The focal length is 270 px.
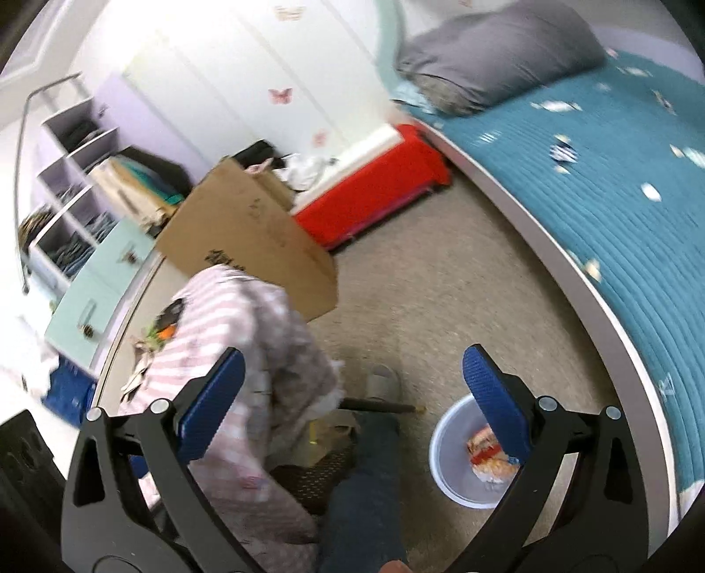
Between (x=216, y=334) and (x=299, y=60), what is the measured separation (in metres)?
1.459

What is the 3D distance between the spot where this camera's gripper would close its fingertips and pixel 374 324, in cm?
97.4

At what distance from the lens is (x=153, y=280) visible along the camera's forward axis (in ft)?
3.100

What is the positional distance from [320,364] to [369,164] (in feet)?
3.452

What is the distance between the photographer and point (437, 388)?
2.499 feet

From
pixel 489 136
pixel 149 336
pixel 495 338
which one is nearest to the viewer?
pixel 149 336

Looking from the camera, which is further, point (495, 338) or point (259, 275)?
point (259, 275)

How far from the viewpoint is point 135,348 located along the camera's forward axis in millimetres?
407

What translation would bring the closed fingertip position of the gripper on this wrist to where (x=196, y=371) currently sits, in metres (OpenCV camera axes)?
(-0.161, 0.064, 0.099)

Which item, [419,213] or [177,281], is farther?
[419,213]

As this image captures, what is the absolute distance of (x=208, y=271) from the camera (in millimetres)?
420

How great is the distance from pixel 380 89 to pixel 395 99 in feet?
0.343

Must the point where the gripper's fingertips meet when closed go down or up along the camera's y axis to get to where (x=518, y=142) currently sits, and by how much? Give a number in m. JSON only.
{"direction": "up", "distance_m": 0.375}

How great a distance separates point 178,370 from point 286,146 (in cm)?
144.7

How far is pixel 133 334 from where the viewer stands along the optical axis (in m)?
0.762

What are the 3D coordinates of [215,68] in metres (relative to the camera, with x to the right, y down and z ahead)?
(-0.771, -1.123, 1.042)

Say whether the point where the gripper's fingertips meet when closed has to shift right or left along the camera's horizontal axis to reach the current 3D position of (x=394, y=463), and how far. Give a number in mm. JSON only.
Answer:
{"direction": "right", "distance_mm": 83}

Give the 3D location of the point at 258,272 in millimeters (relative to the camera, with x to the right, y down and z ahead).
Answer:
(-413, 1, 1124)

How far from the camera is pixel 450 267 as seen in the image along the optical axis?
1.018 m

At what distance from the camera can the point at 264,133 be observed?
1355 mm

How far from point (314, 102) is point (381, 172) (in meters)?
0.574

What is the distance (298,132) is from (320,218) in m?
0.538

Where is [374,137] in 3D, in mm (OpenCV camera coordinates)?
(107, -710, 1312)

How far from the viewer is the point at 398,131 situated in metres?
1.223

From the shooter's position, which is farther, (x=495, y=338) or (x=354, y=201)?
(x=354, y=201)

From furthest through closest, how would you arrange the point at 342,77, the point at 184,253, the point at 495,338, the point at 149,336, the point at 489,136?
the point at 342,77 → the point at 184,253 → the point at 495,338 → the point at 489,136 → the point at 149,336

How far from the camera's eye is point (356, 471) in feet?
1.349
